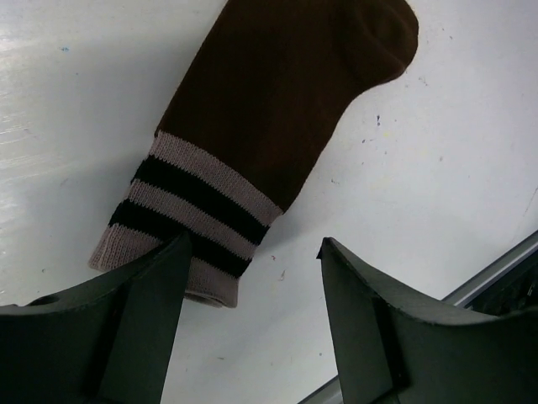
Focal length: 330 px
The sock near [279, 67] sits 8.1 cm from the gripper's fingertips.
From the lens, the striped cuff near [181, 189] is about 14.3 cm away.
Compared with the fingertips, the striped cuff sits off to the side by 3.2 cm to the left.
